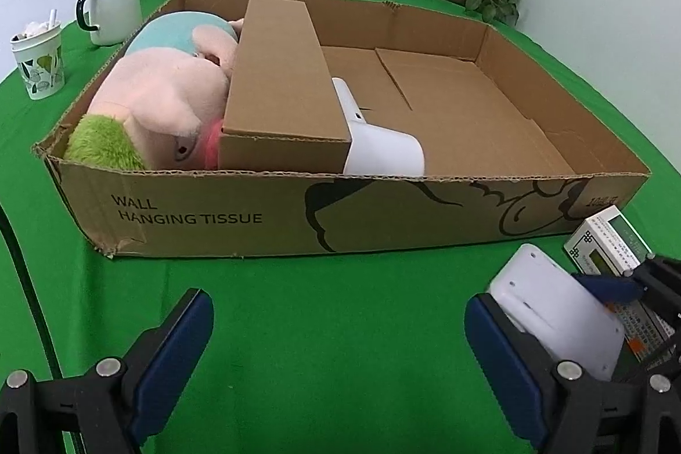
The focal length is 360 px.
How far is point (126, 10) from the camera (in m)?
0.410
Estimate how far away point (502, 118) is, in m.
0.399
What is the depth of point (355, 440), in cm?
14.2
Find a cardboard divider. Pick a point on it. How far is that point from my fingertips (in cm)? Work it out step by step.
Where the fingertips would meet: at (337, 287), depth ≈ 13.1 cm
Cardboard divider: at (283, 83), depth ≈ 19.2 cm
Ahead = object depth - fingertip depth = 19.2 - 13.1 = 6.1 cm
Right of the fingertips ≈ -3.0 cm
Down from the fingertips ≈ -9.7 cm
Straight-line distance = √(ahead² + right² + down²) = √(6.1² + (-3.0)² + (-9.7)²) = 11.8 cm
